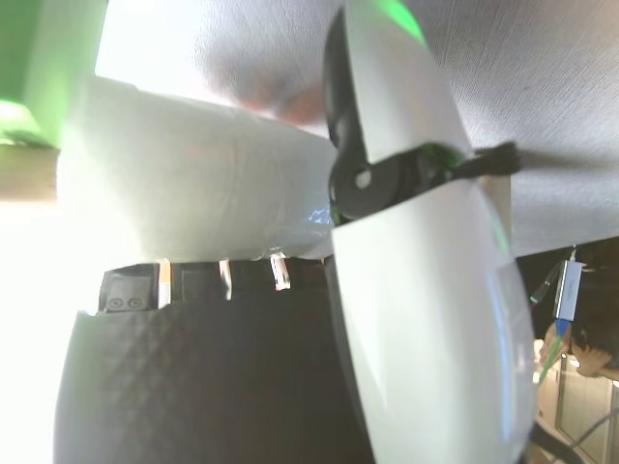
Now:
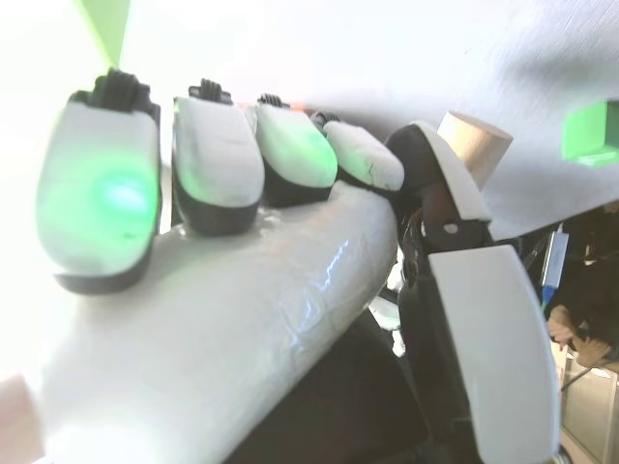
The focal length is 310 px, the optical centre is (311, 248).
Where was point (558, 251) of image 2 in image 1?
[572, 282]
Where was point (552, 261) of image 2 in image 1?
[566, 292]
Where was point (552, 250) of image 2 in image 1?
[566, 280]
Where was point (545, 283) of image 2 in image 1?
[558, 316]
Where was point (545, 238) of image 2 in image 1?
[556, 267]
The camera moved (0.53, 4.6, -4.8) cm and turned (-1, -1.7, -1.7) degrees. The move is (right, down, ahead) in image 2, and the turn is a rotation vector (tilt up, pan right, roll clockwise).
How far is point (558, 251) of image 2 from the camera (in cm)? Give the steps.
In image 1: (572, 282)
Lens distortion: too large to triangulate
Depth ≈ 48.7 cm
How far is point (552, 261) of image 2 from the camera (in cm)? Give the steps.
In image 1: (566, 292)
Lens distortion: too large to triangulate
Depth ≈ 48.9 cm
